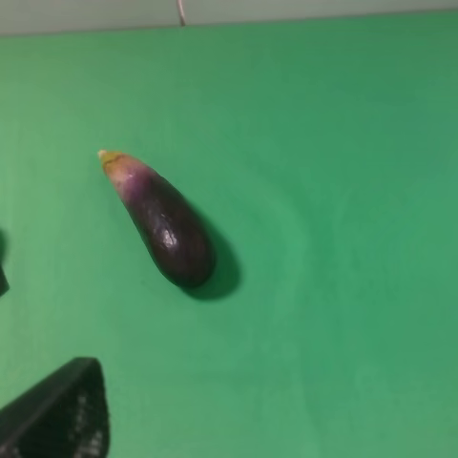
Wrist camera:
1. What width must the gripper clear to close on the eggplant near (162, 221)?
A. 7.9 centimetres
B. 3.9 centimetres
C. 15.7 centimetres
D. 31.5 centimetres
B
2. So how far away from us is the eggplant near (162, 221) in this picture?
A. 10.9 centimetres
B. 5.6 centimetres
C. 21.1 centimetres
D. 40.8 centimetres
D
